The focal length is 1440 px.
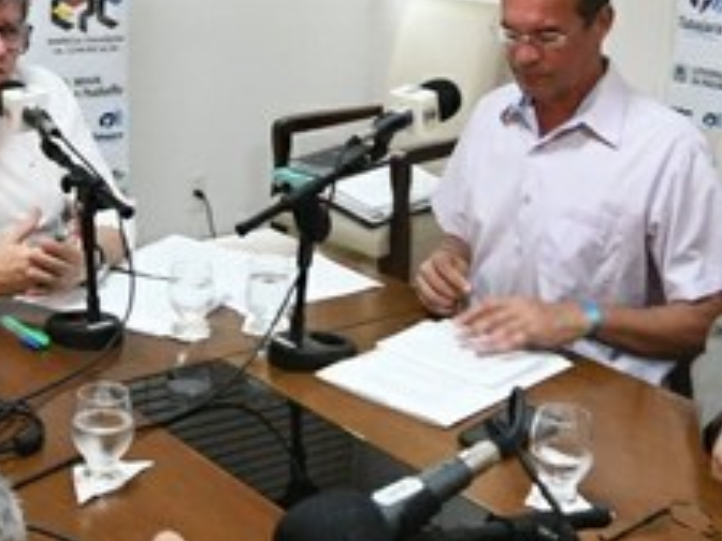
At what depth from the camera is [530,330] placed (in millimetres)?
2169

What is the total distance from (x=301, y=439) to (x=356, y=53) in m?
3.65

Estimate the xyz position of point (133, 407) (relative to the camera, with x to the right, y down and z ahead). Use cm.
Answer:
(-30, 19, 202)

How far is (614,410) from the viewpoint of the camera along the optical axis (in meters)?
1.95

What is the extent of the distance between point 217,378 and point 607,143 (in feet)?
2.96

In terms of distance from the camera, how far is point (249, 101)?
5.18m

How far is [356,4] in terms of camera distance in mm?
5358

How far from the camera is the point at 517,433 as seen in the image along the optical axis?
59.0 inches

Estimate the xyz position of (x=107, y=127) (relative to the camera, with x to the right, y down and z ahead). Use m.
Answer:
(-0.70, -0.40, 4.26)

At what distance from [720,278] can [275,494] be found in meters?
1.11

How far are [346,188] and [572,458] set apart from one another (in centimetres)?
264

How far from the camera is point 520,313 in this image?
2.18 metres

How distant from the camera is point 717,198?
253cm

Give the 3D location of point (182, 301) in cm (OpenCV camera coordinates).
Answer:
(-28, 5, 234)

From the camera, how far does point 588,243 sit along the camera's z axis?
2.61m

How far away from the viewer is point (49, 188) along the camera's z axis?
289 cm

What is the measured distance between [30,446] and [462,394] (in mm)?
563

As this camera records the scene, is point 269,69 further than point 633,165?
Yes

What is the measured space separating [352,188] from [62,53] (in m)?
0.87
